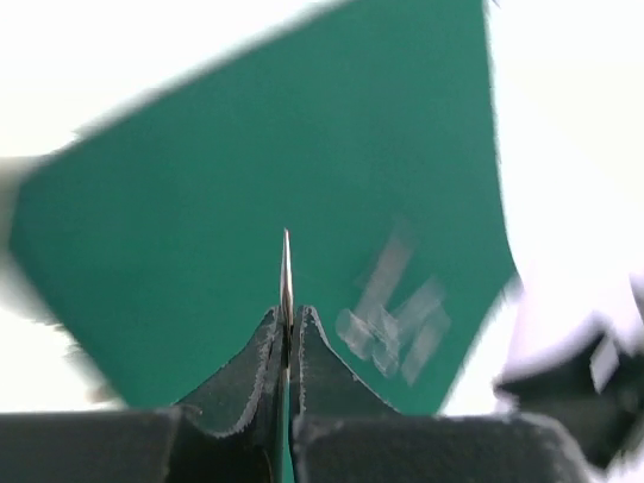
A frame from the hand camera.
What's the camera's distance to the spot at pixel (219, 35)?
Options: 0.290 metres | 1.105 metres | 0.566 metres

0.290 metres

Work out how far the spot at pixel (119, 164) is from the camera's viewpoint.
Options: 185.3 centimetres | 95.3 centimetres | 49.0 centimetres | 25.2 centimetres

25.2 centimetres

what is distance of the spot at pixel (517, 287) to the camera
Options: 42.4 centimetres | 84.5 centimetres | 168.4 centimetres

84.5 centimetres

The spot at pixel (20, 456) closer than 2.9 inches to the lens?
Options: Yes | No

Yes

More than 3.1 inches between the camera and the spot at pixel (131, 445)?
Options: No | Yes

No

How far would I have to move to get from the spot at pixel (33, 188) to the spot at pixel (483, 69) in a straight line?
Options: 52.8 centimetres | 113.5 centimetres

52.8 centimetres

